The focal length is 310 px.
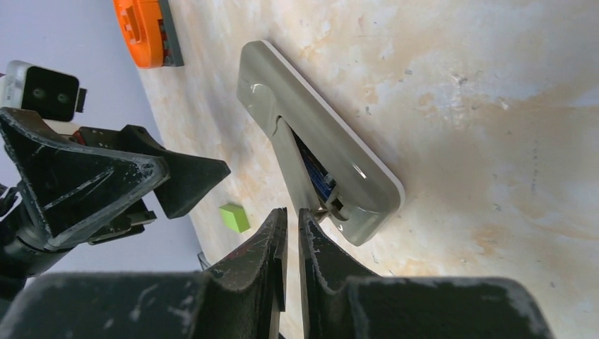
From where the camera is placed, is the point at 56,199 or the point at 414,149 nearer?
the point at 414,149

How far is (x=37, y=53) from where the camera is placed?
52.2cm

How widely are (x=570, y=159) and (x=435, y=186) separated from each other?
4.7 cm

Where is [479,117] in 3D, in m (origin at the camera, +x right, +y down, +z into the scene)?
(0.062, -0.019, 0.105)

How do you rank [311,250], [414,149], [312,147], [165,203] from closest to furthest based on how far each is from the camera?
[311,250] → [414,149] → [312,147] → [165,203]

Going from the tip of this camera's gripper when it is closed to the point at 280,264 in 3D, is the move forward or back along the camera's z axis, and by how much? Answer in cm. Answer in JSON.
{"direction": "back", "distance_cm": 4.6}

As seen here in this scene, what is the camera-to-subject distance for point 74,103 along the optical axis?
0.265m

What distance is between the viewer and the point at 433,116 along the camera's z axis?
0.391ft

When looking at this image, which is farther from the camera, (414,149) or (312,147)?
(312,147)

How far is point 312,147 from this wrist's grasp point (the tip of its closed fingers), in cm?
3.6

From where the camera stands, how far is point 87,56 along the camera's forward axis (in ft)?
1.839

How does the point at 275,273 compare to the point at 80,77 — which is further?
the point at 80,77

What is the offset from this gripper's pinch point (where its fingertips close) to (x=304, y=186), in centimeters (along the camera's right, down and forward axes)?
(0.7, -1.3, 1.3)

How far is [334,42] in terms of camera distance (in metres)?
0.147

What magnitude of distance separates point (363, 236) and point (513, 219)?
2.60 inches

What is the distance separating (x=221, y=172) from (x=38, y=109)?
15.6cm

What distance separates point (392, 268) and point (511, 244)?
0.070m

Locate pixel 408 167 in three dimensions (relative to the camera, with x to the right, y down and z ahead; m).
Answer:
(0.049, -0.002, 0.137)

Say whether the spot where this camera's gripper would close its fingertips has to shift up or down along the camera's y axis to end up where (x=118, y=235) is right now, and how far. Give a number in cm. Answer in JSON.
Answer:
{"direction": "down", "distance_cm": 2.9}

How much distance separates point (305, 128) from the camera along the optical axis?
0.521 feet

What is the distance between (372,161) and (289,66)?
7.3 cm

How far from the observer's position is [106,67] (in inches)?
22.72

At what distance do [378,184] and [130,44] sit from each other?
0.404 m

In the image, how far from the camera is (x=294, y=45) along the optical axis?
172 mm

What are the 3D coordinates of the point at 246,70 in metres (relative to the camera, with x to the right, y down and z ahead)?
(-0.032, -0.062, 0.187)

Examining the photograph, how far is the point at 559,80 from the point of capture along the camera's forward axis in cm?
8.4

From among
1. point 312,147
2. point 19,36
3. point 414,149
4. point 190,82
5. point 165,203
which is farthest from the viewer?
point 19,36
